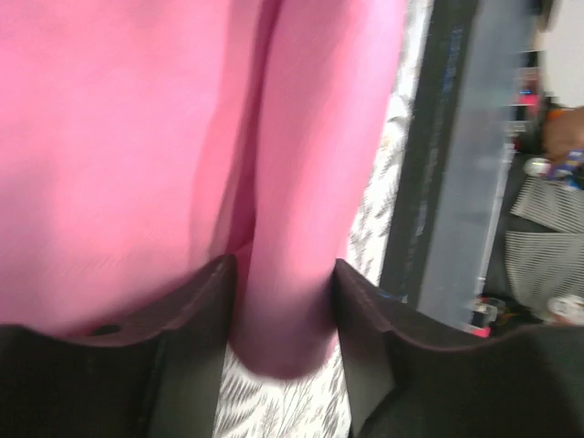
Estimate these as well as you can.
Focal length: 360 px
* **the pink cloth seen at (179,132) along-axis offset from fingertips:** 2 centimetres.
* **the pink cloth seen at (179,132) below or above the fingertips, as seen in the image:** Above.
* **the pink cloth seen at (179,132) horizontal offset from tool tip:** Left 3 centimetres.
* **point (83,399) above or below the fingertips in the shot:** Below.
